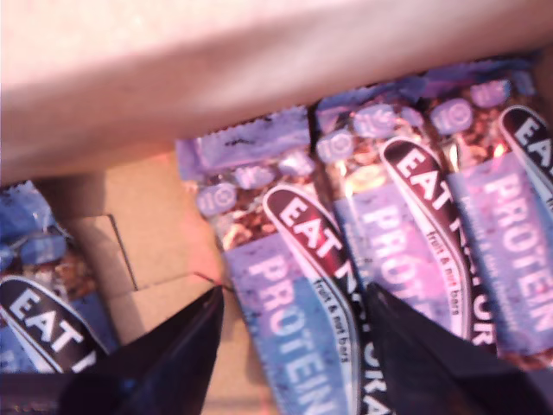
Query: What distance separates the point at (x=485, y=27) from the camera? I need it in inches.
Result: 3.5 inches.
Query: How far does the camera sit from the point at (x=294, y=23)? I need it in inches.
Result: 2.4 inches.
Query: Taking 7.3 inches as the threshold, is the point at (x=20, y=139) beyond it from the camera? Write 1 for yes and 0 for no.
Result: 0
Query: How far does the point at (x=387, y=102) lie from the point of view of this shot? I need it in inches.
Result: 5.0 inches.
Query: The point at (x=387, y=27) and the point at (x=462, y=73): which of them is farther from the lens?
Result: The point at (x=462, y=73).
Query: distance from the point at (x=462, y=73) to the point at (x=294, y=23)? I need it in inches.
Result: 3.5 inches.
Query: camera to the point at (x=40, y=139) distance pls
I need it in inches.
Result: 3.3 inches.
